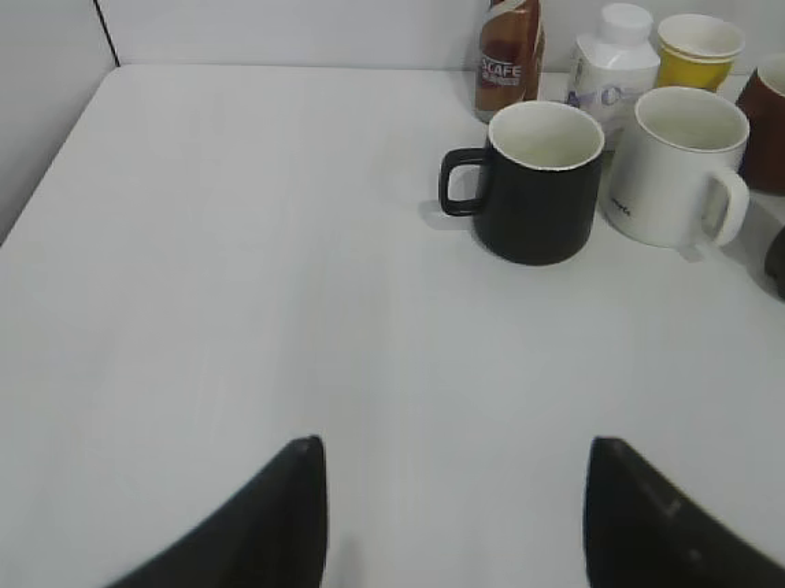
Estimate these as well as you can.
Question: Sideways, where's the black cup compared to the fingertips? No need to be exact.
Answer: 6 cm right

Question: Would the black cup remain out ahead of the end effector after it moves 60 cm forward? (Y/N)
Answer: N

